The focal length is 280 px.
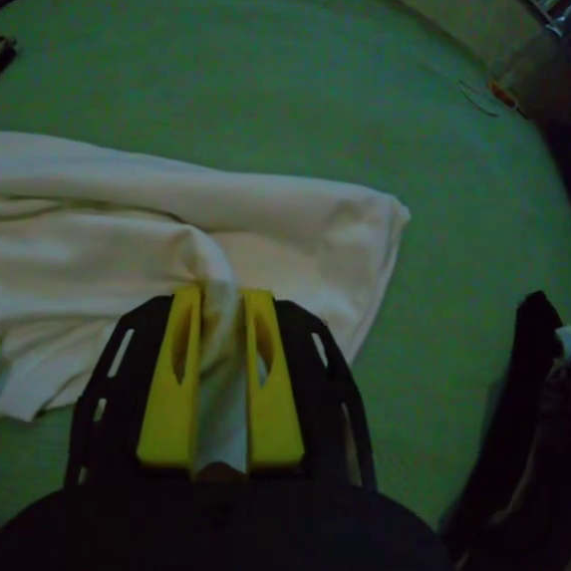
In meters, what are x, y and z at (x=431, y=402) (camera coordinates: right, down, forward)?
(0.186, 0.137, 0.308)

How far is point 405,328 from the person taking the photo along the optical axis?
316 mm

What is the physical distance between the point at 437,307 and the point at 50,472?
1.572ft

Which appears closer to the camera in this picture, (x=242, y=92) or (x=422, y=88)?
(x=242, y=92)

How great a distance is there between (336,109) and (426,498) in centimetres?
54.8

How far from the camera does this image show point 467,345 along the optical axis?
348mm

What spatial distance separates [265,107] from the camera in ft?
1.097

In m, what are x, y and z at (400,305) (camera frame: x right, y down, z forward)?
(0.136, 0.021, 0.320)

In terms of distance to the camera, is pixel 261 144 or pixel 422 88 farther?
pixel 422 88

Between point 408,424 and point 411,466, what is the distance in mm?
57

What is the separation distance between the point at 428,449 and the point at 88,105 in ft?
2.028

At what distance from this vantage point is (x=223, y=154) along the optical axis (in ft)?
0.983

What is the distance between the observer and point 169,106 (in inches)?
11.58

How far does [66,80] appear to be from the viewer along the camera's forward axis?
26.3cm

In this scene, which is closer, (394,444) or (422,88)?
(394,444)

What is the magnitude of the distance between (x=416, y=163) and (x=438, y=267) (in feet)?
0.567

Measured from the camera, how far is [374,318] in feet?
0.978

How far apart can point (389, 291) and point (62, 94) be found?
1.665ft

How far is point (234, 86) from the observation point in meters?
0.330

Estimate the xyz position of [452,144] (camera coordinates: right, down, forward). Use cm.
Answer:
(34.8, -28.0, 48.7)

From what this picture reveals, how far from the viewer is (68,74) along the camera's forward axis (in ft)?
0.874
